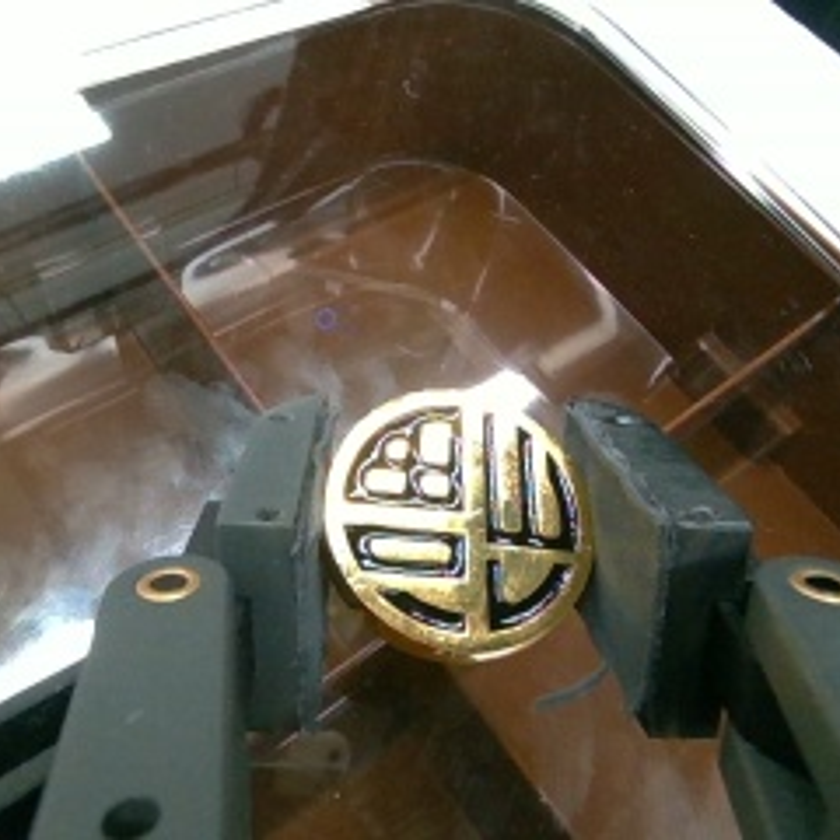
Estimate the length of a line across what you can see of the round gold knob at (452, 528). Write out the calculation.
Real size ≈ 3.2 cm
Endpoints: (370, 610), (549, 432)
Size in the image = sqrt((549 - 370)^2 + (610 - 432)^2) = 252 px
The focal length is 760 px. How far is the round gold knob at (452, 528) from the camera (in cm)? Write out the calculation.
Distance from the camera = focal length * real size / size in the image = 760 * 3.2 / 252 = 9.7 cm
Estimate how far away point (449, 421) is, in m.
0.100
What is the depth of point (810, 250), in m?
0.175
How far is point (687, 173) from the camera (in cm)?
18.9
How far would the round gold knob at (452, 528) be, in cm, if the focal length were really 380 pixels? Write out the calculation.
Distance from the camera = focal length * real size / size in the image = 380 * 3.2 / 252 = 4.8 cm
